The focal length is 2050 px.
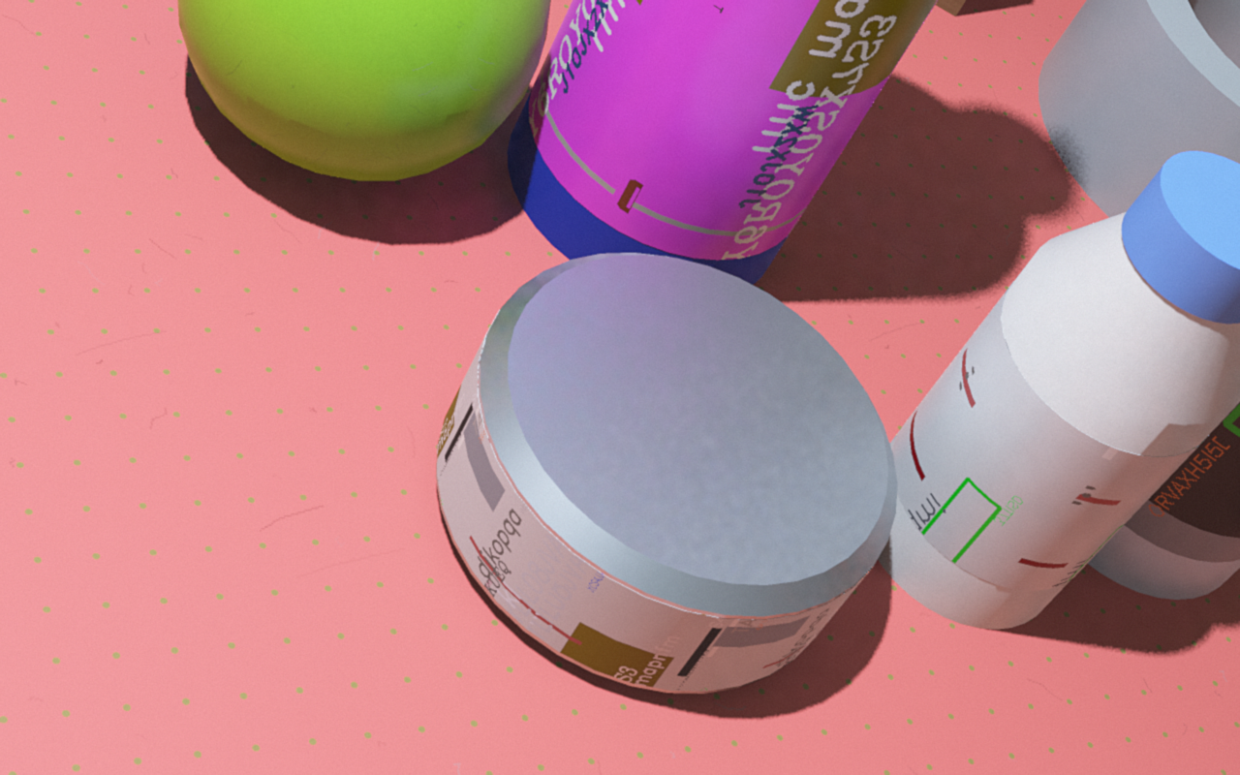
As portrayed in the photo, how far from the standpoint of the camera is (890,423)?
452 millimetres

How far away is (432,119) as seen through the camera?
0.401m

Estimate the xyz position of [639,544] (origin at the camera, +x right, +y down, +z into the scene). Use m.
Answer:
(0.003, 0.027, 0.357)

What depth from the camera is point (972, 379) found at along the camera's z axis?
0.396m

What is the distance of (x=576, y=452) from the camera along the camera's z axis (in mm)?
365

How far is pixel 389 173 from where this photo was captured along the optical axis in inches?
16.40

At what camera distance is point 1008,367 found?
1.264 ft

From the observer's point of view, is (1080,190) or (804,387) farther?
(1080,190)

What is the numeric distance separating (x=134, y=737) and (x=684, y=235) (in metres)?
0.161

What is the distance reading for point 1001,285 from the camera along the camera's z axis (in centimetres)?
49.7

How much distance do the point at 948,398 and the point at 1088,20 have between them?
17.6 centimetres

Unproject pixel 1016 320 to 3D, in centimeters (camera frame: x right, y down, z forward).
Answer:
(7.4, -1.3, 38.4)

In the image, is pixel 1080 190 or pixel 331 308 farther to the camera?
pixel 1080 190

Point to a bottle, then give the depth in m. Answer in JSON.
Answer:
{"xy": [1072, 401], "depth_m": 0.376}

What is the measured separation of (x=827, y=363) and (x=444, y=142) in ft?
0.289

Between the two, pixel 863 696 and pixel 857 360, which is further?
pixel 857 360

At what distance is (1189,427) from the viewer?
376mm

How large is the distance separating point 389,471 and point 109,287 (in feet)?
0.213
